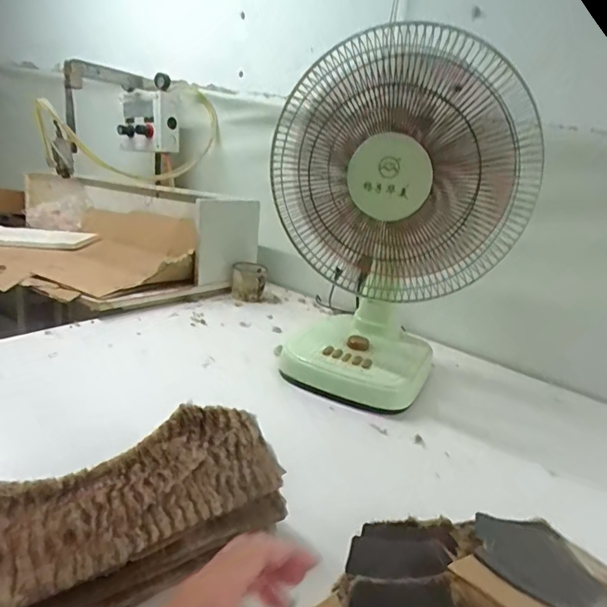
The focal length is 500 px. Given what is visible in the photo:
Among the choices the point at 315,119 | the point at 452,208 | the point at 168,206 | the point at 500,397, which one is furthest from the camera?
the point at 168,206

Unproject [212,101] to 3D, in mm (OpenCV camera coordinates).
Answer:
(-252, -562, 1392)

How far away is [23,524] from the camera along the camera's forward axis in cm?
40.6

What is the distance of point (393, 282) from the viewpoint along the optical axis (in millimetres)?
856

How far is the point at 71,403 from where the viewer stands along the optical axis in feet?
2.533

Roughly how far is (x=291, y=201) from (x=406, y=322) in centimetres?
45.4

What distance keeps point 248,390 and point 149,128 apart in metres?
0.955

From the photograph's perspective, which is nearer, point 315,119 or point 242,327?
point 315,119

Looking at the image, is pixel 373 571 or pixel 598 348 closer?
pixel 373 571

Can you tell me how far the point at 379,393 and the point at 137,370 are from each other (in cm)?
40.8

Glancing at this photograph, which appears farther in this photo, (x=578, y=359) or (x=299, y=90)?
(x=578, y=359)

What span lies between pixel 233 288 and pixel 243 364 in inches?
14.38

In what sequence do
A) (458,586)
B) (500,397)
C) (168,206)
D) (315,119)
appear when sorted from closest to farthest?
(458,586) → (315,119) → (500,397) → (168,206)

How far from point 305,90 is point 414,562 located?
0.683 m

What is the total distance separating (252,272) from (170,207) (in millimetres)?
386

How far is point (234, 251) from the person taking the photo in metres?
1.334

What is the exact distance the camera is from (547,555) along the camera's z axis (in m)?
0.437

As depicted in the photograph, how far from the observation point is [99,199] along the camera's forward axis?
1.674 meters

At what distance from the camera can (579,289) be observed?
43.66 inches

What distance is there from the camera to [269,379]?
852 millimetres

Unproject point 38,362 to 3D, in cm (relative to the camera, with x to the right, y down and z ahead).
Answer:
(-42.5, 9.5, 80.4)

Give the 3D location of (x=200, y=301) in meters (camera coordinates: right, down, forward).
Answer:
(-0.236, -0.005, 1.152)

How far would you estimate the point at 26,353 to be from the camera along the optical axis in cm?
81.2
